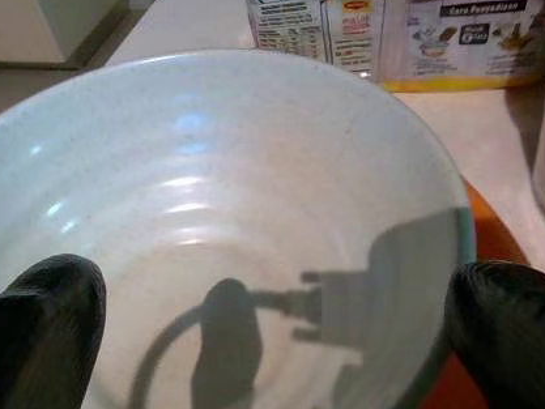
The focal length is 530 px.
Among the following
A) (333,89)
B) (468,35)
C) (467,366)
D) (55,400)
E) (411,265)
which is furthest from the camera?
(468,35)

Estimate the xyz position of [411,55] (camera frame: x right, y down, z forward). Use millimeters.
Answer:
(64, -69, 257)

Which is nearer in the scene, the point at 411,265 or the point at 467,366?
the point at 467,366

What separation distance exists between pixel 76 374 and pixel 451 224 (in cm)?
8.7

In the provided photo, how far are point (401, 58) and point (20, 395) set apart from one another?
235 millimetres

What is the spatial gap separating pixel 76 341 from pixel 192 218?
0.345 feet

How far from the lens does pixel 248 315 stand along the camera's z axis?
17.2cm

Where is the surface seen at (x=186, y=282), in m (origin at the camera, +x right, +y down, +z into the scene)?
(-0.029, 0.027, 0.180)

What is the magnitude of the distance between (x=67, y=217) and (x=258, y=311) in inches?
2.91

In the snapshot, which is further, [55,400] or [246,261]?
[246,261]

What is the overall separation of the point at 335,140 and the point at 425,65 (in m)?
0.116

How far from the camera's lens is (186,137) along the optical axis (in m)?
0.186

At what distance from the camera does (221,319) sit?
173mm

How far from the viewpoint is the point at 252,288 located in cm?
17.6

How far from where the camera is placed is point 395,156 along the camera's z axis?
149 millimetres

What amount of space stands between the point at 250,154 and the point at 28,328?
0.123 m

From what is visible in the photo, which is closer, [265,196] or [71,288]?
[71,288]

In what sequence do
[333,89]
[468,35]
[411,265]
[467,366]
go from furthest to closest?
[468,35] > [333,89] > [411,265] > [467,366]

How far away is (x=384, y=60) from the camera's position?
0.261 metres

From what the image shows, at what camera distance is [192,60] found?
18.3 cm

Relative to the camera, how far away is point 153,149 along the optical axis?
18.7cm

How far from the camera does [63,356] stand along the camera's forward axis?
0.077 m

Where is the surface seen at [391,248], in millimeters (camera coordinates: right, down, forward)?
(32, 12, 147)
